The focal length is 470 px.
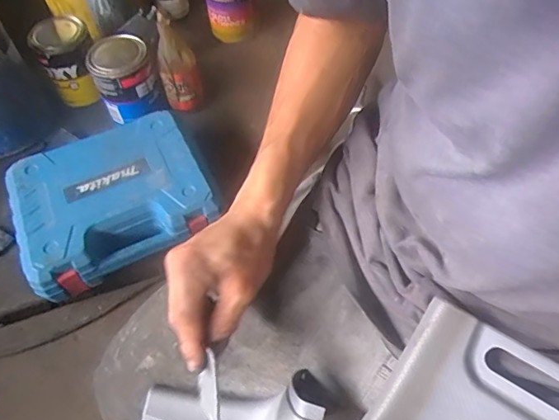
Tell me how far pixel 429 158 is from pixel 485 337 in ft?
0.410

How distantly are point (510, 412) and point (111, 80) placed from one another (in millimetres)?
716

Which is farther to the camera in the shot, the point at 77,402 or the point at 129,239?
the point at 129,239

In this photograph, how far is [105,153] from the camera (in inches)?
28.47

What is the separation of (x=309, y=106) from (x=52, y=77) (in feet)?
2.069

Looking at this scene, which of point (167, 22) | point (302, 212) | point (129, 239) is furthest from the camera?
point (167, 22)

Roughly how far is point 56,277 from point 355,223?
0.428 m

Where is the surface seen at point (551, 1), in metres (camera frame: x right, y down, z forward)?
(0.109, -0.083, 0.194)

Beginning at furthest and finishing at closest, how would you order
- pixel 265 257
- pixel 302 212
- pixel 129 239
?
pixel 129 239
pixel 302 212
pixel 265 257

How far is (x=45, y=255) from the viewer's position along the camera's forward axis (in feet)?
2.046

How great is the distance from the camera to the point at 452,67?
26.4 centimetres

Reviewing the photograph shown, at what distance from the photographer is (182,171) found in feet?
2.288

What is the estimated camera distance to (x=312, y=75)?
0.411 metres

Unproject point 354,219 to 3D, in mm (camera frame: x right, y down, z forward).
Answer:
(64, 9, 401)

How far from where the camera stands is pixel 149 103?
33.43 inches

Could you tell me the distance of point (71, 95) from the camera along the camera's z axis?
874 millimetres

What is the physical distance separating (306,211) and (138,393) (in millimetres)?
253

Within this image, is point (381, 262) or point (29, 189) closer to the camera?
point (381, 262)

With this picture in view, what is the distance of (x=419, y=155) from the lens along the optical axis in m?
0.336

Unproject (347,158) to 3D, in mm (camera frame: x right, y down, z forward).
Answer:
(62, -46, 436)

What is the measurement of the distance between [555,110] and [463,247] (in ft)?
0.379

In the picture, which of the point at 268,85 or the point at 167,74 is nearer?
the point at 167,74

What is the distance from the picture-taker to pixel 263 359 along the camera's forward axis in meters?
0.452
